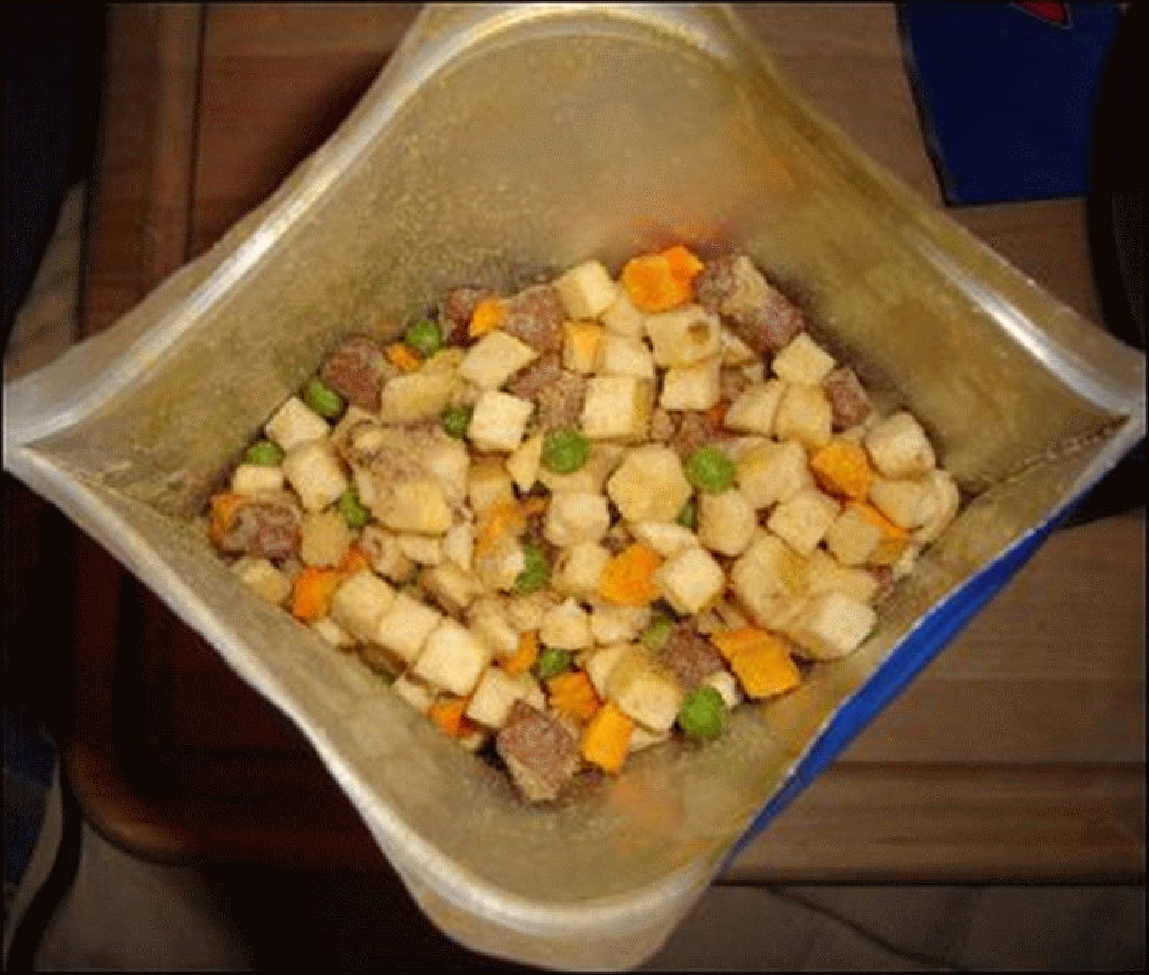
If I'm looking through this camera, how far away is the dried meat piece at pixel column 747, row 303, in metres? 0.401m
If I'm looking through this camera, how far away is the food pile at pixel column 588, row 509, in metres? 0.393m
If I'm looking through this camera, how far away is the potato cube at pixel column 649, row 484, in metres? 0.396m
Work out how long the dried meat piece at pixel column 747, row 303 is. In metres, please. 0.021m
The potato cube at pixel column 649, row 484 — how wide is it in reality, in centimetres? 1.4cm
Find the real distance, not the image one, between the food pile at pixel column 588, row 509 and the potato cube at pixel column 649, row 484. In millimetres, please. 13mm
